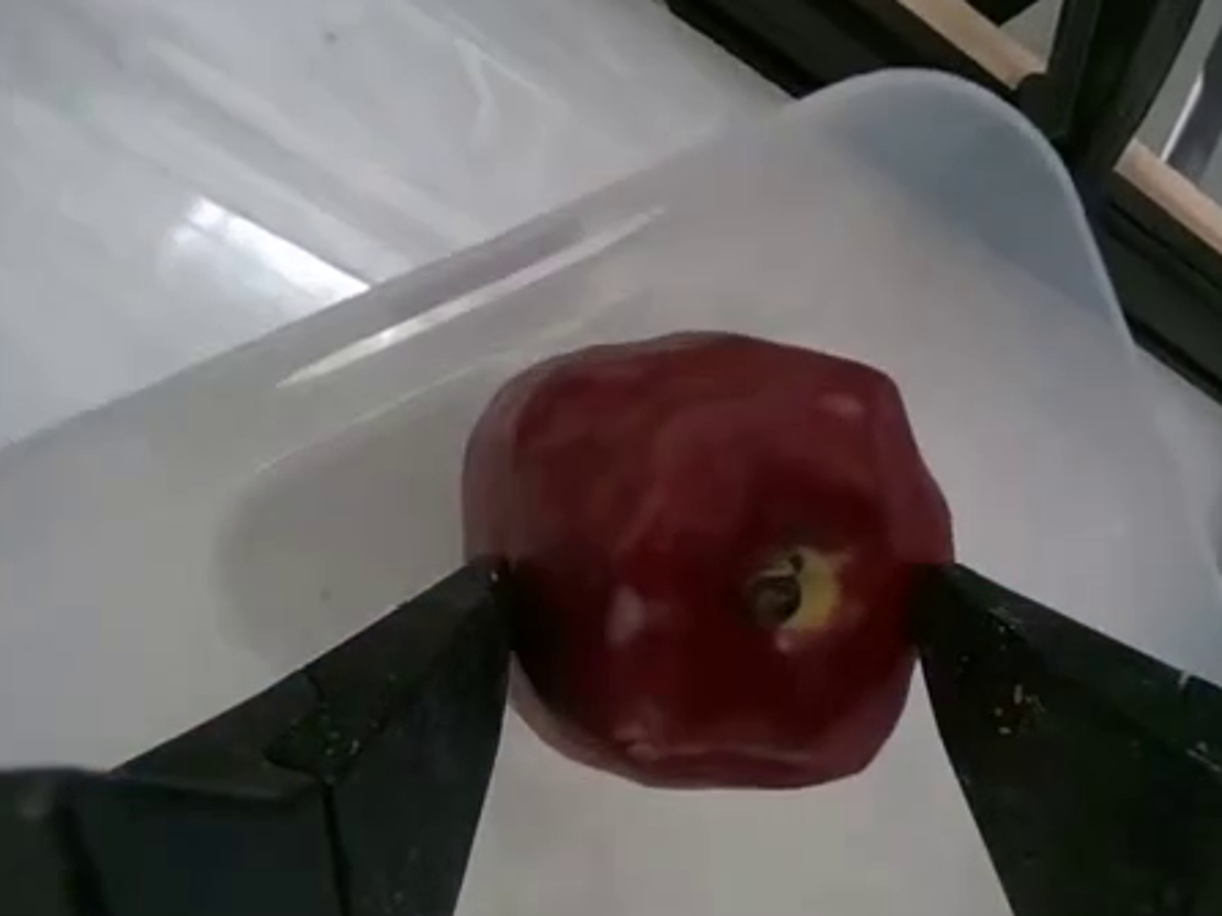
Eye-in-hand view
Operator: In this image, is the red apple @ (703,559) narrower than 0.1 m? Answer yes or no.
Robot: Yes.
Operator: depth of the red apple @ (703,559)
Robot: ~0.098 m.
